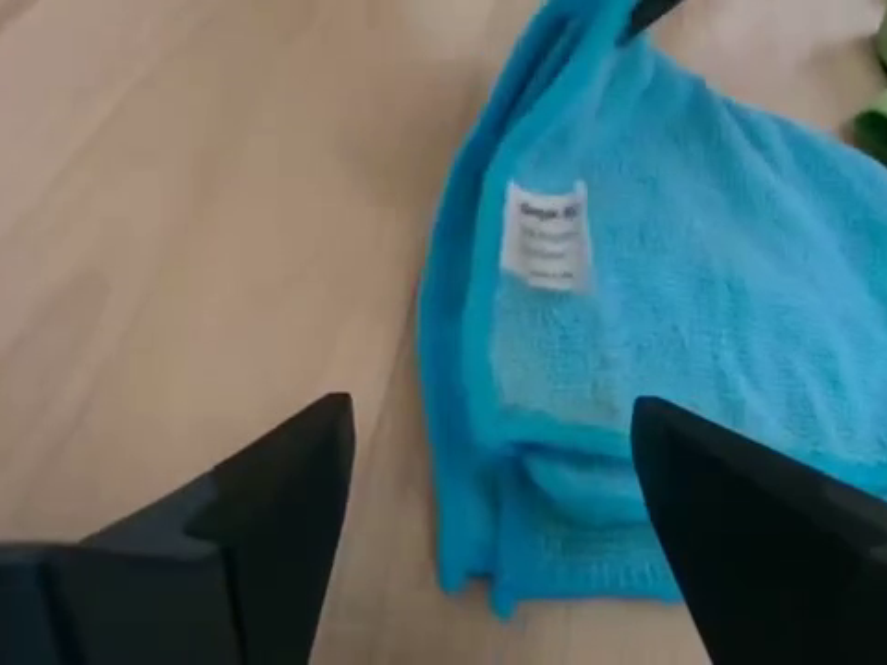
How far up or down in the gripper frame must the TCP shift to be aligned with the white label near column 547, row 235, in m? Tell me briefly.
Answer:
Estimate: 0.026 m up.
Question for the scene: gripper goes 0.1 m ahead in its facing direction — is the white label near column 547, row 235 still beyond it? Write 1 for yes and 0 for no.
Answer:
0
If I wanted my jaws lined up with the white label near column 547, row 235, how far would I slide sideways, in m? Tell me briefly.
Answer:
From here, 0.020 m to the right.
